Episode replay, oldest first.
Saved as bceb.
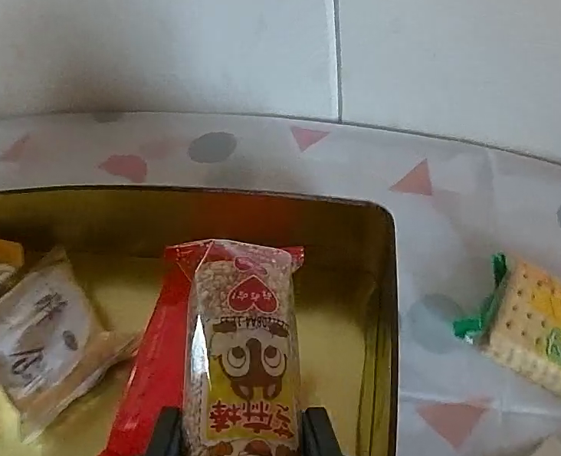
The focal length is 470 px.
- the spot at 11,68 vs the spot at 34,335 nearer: the spot at 34,335
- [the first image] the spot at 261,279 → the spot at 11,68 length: 12 inches
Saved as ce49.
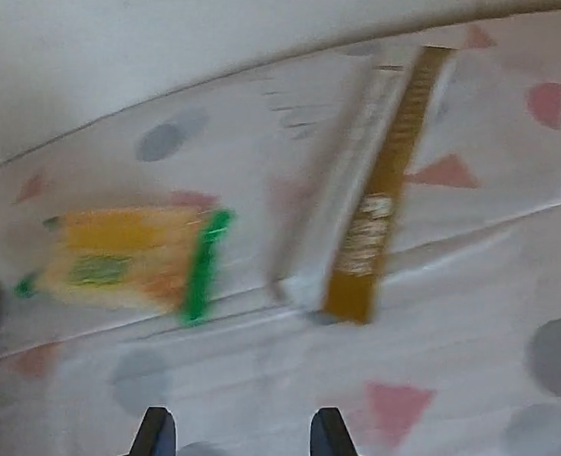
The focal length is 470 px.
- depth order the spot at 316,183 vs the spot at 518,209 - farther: the spot at 316,183
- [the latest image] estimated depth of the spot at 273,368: 7 inches
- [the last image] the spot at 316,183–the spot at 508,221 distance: 4 inches
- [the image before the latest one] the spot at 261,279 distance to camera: 5 inches
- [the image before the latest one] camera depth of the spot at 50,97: 13 inches
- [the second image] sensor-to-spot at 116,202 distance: 10 inches
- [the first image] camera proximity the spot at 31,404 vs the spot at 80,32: the spot at 31,404
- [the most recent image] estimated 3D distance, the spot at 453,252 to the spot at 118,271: 6 inches
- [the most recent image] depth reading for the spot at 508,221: 7 inches
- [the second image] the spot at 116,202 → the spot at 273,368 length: 5 inches
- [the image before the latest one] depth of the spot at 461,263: 9 inches
